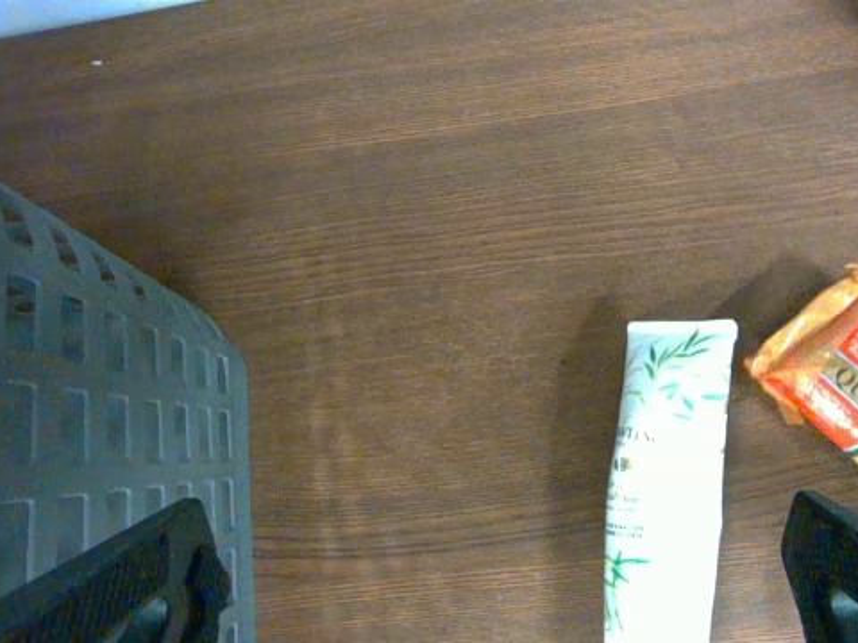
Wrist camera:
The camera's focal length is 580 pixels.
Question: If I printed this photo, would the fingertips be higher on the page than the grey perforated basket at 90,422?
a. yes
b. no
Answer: b.

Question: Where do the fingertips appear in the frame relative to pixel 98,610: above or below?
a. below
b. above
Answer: b.

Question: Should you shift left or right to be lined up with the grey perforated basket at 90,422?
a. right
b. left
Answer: b.

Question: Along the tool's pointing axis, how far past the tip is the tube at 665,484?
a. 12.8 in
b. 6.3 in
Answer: b.

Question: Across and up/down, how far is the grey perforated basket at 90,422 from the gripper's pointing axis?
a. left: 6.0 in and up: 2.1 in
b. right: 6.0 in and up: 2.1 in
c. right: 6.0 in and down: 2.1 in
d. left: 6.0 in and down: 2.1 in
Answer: d.

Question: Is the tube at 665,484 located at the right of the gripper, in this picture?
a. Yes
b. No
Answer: a.

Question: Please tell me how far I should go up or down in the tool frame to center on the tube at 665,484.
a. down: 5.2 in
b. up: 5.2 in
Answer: a.

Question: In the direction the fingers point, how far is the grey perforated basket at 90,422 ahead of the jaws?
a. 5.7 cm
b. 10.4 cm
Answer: b.

